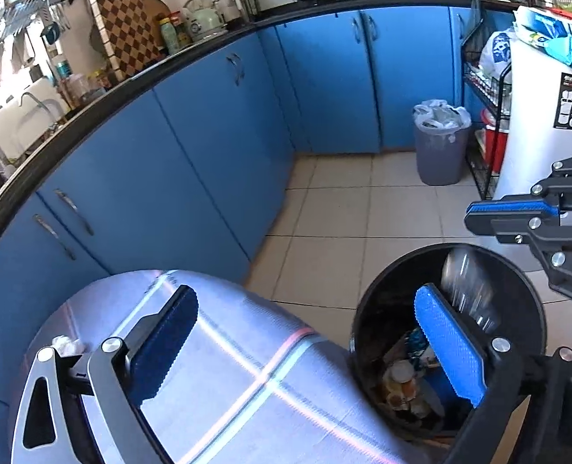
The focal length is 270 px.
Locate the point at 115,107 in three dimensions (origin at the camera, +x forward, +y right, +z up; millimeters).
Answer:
(456, -374, 258)

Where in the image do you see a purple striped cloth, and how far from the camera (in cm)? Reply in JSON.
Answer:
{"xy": [263, 409], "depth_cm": 16.8}

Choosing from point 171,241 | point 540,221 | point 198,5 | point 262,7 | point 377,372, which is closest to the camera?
point 540,221

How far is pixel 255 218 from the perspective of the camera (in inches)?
40.85

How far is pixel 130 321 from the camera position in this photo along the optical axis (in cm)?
25.6

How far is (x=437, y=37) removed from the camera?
30.19 inches

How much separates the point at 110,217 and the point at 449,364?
1.912ft

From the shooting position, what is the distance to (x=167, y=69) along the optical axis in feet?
1.86

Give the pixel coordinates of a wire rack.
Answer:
(483, 109)

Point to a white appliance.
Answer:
(558, 126)

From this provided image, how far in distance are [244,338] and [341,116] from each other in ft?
3.95

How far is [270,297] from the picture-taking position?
0.95 metres

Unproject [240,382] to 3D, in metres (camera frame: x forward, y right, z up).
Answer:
(0.187, -0.036, -0.117)

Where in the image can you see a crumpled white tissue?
(66,345)

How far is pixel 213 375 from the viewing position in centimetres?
19.5

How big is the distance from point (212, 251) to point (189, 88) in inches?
18.90

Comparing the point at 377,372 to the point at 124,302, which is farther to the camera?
the point at 377,372

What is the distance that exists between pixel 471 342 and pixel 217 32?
1475 millimetres

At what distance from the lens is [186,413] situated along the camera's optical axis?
176 mm

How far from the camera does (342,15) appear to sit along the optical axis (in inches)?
31.81

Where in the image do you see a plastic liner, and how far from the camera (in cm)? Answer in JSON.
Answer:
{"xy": [441, 144], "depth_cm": 88.8}

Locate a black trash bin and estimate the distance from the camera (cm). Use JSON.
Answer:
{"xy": [523, 281], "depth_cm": 21.4}

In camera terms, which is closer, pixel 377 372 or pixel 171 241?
pixel 377 372
